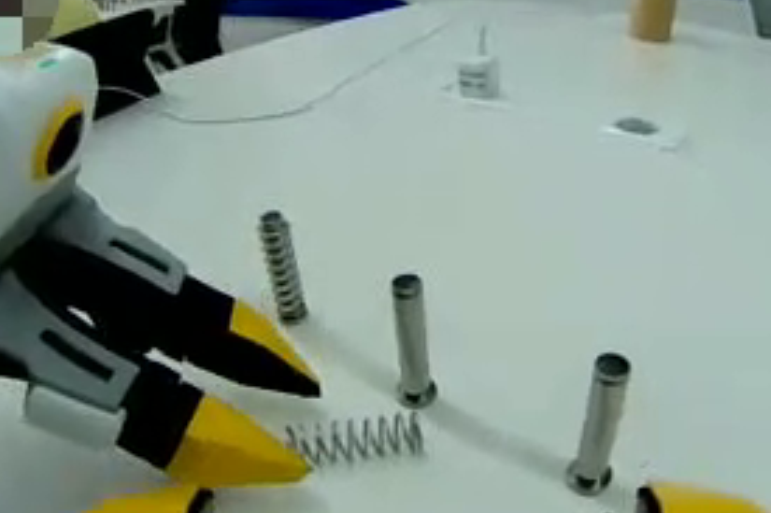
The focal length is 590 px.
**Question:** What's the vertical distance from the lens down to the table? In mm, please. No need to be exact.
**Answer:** 180 millimeters.

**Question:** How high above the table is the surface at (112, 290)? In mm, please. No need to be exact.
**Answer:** 68 millimeters.

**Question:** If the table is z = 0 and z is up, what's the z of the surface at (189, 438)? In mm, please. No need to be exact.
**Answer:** 44 millimeters.

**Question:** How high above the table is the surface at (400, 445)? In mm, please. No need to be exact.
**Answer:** 0 millimeters.

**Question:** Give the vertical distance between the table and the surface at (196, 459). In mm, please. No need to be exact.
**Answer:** 36 millimeters.

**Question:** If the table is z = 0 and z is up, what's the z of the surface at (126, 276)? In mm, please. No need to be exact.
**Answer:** 72 millimeters.

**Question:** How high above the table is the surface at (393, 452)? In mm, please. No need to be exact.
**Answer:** 0 millimeters.

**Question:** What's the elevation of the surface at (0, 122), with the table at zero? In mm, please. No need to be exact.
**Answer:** 149 millimeters.

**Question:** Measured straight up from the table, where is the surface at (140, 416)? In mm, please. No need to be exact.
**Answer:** 54 millimeters.

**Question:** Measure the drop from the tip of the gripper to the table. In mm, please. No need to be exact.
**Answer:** 66 millimeters.

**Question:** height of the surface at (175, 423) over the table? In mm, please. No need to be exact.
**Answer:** 48 millimeters.

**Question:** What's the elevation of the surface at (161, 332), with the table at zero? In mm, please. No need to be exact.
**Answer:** 48 millimeters.

